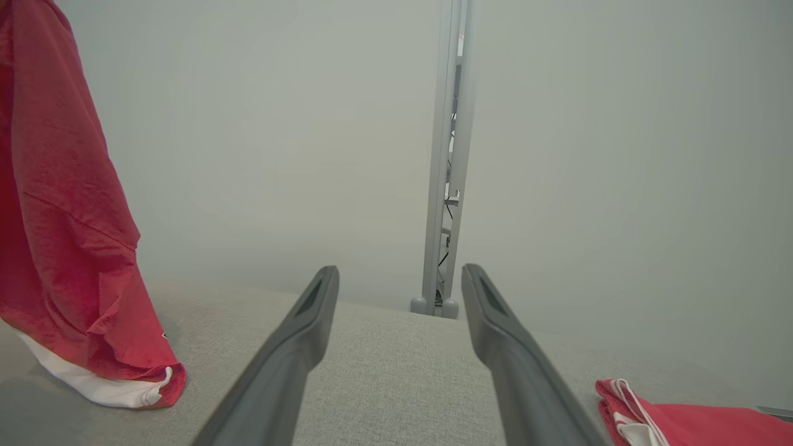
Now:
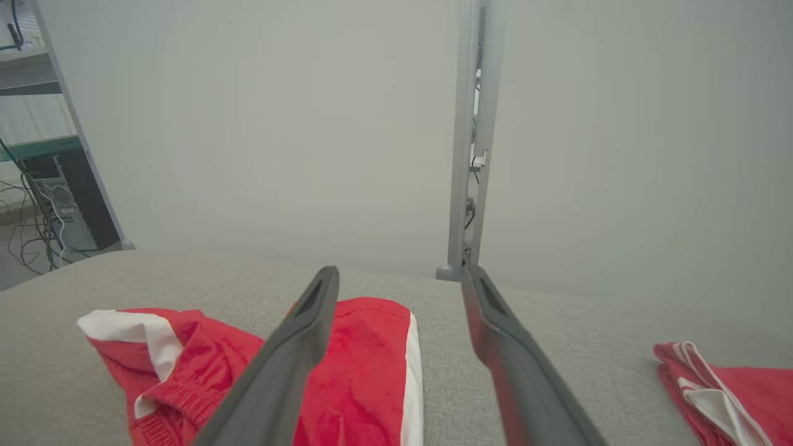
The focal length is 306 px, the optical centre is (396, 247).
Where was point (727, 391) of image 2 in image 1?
[653, 426]
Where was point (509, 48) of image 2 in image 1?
[481, 101]
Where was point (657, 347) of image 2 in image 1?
[597, 383]
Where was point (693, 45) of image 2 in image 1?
[643, 108]
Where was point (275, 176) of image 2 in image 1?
[258, 203]
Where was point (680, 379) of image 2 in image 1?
[615, 414]
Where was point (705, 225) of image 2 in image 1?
[659, 268]
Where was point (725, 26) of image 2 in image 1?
[671, 92]
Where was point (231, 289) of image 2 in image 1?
[203, 315]
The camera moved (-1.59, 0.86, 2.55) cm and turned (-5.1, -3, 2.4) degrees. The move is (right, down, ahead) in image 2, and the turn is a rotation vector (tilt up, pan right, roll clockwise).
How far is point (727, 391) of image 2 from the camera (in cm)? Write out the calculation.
Same point in image 1: (653, 426)
Lens distortion: too large to triangulate
Depth ~ 19.6 cm
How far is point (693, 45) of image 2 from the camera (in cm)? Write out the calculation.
Same point in image 1: (643, 108)
Lens distortion: too large to triangulate
Depth ~ 45.2 cm
